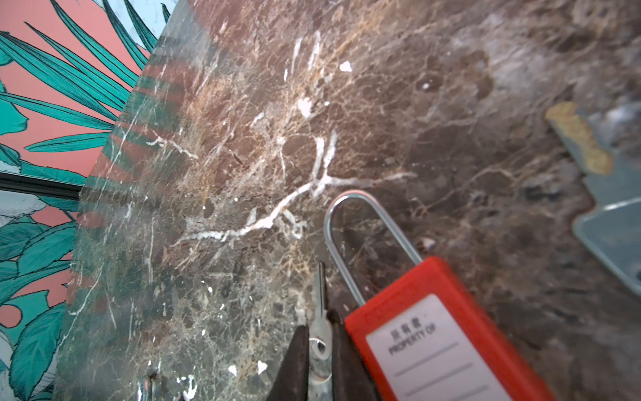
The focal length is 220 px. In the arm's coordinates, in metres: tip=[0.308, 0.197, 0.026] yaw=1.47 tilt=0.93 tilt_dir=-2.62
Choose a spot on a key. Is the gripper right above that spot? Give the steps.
Key: pixel (321, 327)
Where the gripper would land: (333, 329)
Error right in the picture ≈ -0.004 m
Error up in the picture ≈ 0.001 m
Picture right, in the arm's axes = (cos(yaw), sin(yaw)) = (cos(1.47), sin(1.47)) = (0.101, 0.995)
Picture up, in the arm's axes = (-sin(yaw), cos(yaw)) = (-0.995, 0.101)
Move = error right × picture right + error up × picture up = -0.004 × (0.101, 0.995) + 0.001 × (-0.995, 0.101) = (-0.001, -0.004) m
New position = tip + move = (0.308, 0.197) + (-0.001, -0.004) = (0.307, 0.193) m
Length of the move = √((-0.001)² + (-0.004)²) = 0.004 m
Lined up (within 0.02 m)? 0.004 < 0.02, so yes
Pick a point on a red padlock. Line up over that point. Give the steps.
Red padlock: pixel (435, 350)
Where the gripper would land: (333, 329)
Error right in the picture ≈ 0.048 m
Error up in the picture ≈ 0.005 m (measured parallel to the ground, though from here the point appears below the landing spot)
Picture right, in the arm's axes = (cos(yaw), sin(yaw)) = (cos(1.47), sin(1.47)) = (0.101, 0.995)
Picture up, in the arm's axes = (-sin(yaw), cos(yaw)) = (-0.995, 0.101)
Move = error right × picture right + error up × picture up = 0.048 × (0.101, 0.995) + 0.005 × (-0.995, 0.101) = (0.000, 0.048) m
New position = tip + move = (0.308, 0.197) + (0.000, 0.048) = (0.308, 0.245) m
Length of the move = √(0.000² + 0.048²) = 0.048 m
Lined up before the move (within 0.02 m)? 0.048 ≥ 0.02, so no
